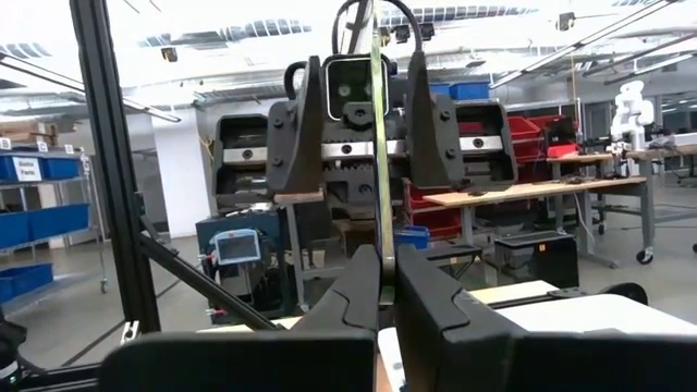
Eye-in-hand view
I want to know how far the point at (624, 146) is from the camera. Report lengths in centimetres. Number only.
310.4
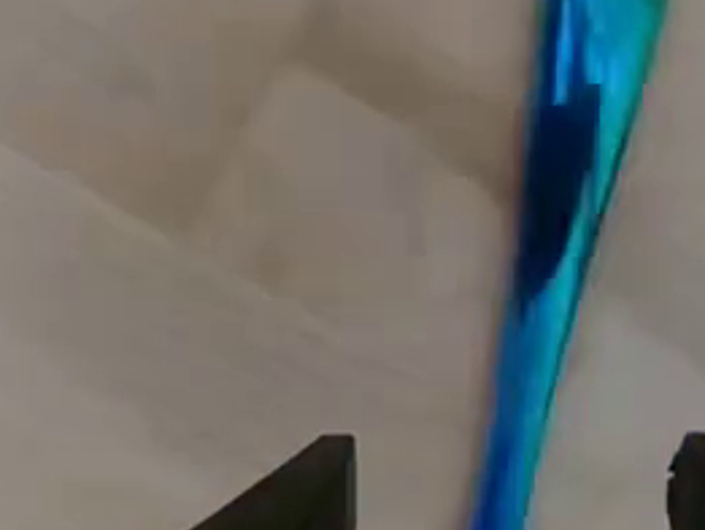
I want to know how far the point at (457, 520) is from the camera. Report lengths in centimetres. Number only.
16.7
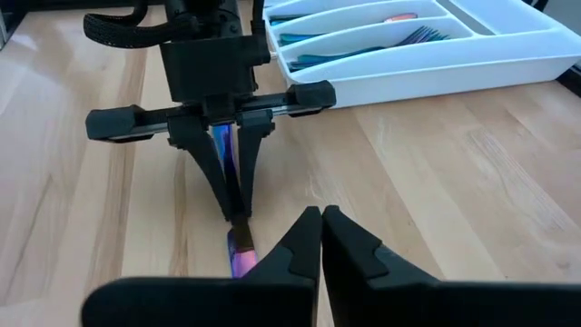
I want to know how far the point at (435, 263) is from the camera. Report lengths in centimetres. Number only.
22.9
